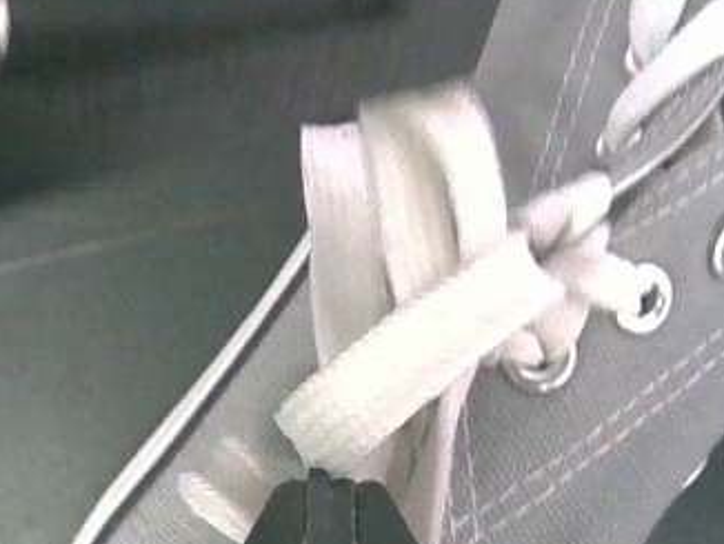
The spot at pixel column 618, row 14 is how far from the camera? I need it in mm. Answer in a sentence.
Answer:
Along the camera's viewing axis, the spot at pixel column 618, row 14 is 146 millimetres out.
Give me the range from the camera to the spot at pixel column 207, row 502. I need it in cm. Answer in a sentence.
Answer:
From where the picture was taken, the spot at pixel column 207, row 502 is about 13.1 centimetres away.
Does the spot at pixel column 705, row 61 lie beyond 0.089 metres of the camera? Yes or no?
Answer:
yes
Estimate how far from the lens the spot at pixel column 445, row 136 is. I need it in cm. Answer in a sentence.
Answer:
From where the picture was taken, the spot at pixel column 445, row 136 is about 10.8 centimetres away.
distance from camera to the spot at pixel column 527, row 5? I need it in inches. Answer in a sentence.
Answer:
The spot at pixel column 527, row 5 appears at a camera distance of 5.9 inches.
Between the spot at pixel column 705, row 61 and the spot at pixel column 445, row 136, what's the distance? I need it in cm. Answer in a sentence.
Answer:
The spot at pixel column 445, row 136 lies at a distance from the spot at pixel column 705, row 61 of about 5.2 centimetres.
